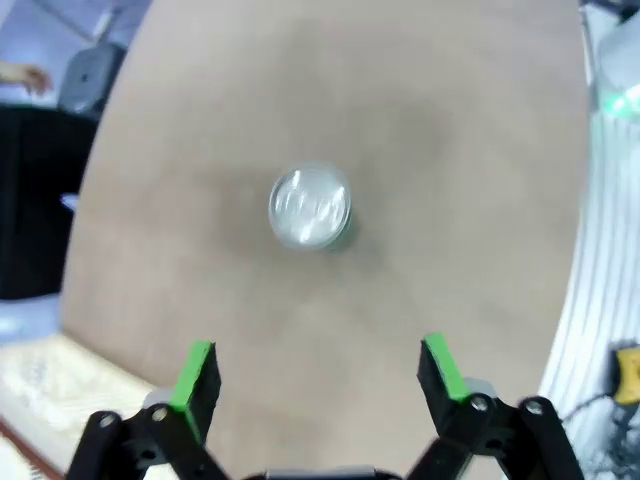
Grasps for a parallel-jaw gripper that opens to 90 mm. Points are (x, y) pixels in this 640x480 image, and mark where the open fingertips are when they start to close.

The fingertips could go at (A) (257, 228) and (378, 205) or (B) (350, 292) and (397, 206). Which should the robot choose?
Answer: A

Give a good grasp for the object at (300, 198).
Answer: [[280, 253], [350, 174]]

